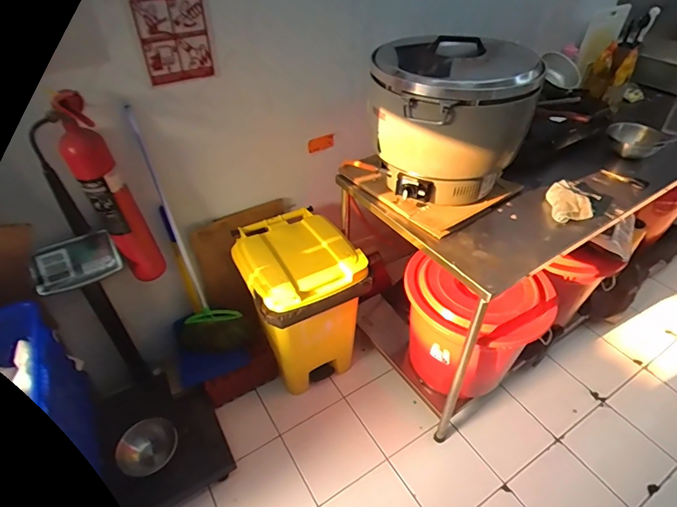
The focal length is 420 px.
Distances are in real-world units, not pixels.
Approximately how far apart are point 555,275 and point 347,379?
0.902m

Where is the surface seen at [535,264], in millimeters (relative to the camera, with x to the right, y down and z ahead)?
(535, 30, 1141)

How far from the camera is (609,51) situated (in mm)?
1752

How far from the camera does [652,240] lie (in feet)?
6.841

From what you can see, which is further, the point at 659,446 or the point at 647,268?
the point at 647,268

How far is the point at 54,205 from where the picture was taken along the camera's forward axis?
3.560ft

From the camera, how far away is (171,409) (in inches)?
57.37

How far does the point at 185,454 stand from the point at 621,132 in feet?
6.202

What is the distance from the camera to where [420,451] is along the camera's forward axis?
1.563 m

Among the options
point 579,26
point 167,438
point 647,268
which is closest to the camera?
point 167,438

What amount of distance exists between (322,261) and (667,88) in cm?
173.7

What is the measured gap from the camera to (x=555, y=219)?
1.256 meters

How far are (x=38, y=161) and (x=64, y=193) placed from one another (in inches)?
3.94

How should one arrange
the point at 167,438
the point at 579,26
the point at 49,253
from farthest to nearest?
1. the point at 579,26
2. the point at 167,438
3. the point at 49,253

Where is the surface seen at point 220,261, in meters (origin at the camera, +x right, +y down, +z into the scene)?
(-0.435, 0.029, 1.551)

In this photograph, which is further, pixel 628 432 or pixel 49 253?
pixel 628 432

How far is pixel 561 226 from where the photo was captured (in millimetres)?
1254

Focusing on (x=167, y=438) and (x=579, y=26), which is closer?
(x=167, y=438)

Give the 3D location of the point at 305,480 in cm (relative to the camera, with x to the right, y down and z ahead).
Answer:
(-11.5, 80.4, 148.6)

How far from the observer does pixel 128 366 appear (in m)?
1.456

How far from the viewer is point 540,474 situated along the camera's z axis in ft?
5.002

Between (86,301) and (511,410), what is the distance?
158.9cm

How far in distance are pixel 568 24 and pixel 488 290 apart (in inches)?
57.80
